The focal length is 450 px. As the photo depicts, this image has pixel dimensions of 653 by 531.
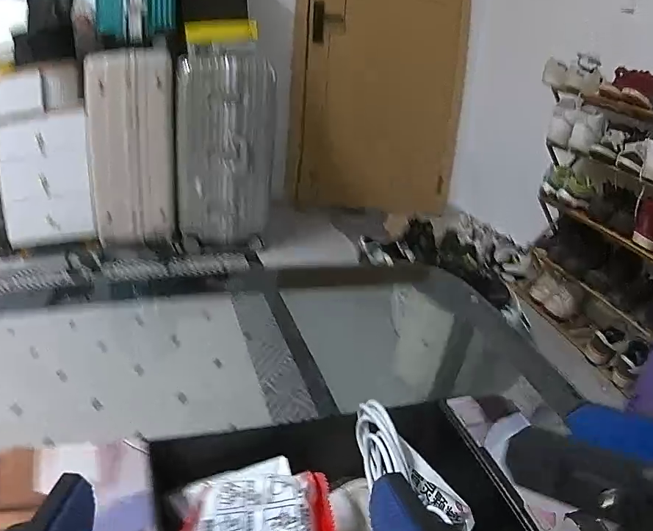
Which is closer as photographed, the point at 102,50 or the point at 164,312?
the point at 164,312

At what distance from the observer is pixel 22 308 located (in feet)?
1.443

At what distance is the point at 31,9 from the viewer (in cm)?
112.6

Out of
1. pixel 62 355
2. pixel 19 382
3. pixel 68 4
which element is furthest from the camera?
pixel 68 4

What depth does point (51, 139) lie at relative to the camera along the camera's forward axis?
1.297 meters

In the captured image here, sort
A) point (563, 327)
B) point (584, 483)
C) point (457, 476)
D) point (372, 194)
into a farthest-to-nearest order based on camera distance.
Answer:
1. point (372, 194)
2. point (563, 327)
3. point (457, 476)
4. point (584, 483)

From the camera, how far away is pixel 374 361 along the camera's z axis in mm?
449

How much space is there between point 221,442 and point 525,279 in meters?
1.789

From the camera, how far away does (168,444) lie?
0.196 meters

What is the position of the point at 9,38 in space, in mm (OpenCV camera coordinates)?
(-1059, -911, 1201)

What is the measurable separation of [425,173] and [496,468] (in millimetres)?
2332

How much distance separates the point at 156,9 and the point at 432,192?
1698mm

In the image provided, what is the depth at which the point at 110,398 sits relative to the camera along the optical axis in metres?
0.338

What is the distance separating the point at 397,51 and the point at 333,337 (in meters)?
1.994

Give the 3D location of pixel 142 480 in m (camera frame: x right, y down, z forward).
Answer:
(-0.115, 0.135, 0.246)

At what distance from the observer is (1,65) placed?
1.142m

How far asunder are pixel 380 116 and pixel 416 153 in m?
0.288

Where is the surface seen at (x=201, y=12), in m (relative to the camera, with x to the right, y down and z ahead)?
(-0.384, -0.930, 1.405)

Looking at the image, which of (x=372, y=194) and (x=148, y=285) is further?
(x=372, y=194)

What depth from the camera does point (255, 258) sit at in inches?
65.27

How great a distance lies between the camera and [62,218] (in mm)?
1426

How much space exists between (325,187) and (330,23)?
0.822m

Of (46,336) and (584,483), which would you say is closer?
(584,483)
